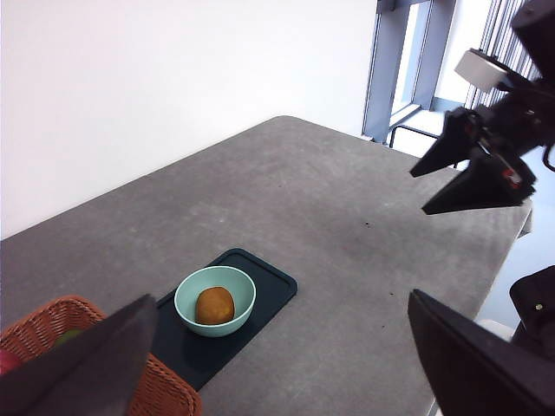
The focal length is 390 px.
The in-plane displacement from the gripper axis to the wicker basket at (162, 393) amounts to 148 mm to the left and 308 mm down.
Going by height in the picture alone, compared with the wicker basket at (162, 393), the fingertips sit higher.
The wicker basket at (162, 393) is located 433 mm from the end effector's fingertips.
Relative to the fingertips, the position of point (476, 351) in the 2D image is lower.
